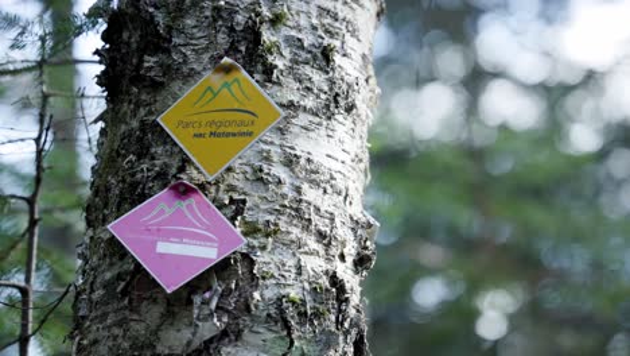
depth at the point at (179, 180) (cm): 111.9
the yellow diamond sign at (220, 117) depth from viewpoint (cm): 115.0
sensor-to-point at (224, 140) distance (cm): 113.8
depth of the point at (112, 244) (cm): 112.3
the point at (318, 69) camera range (cm): 119.8
dist the point at (224, 140) to the yellow diamond sign at (220, 117) (cm): 2.7
Euclidean the point at (179, 180)–the point at (112, 244) (cm): 9.2
